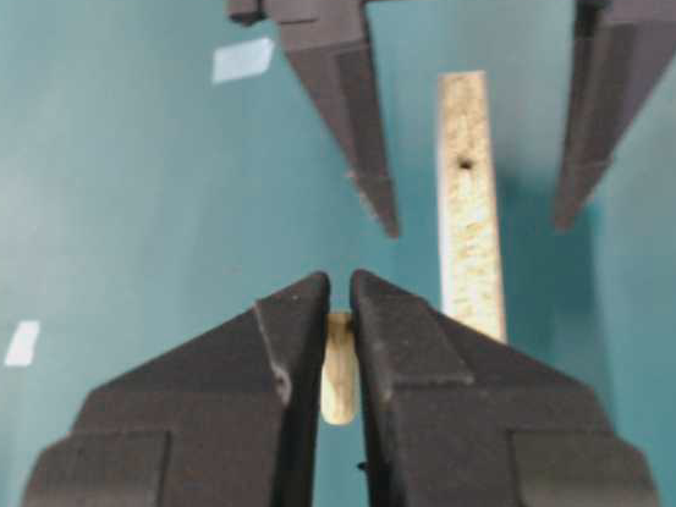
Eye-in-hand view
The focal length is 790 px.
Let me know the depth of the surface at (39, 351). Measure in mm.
314 mm.

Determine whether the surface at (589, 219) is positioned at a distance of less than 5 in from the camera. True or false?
False.

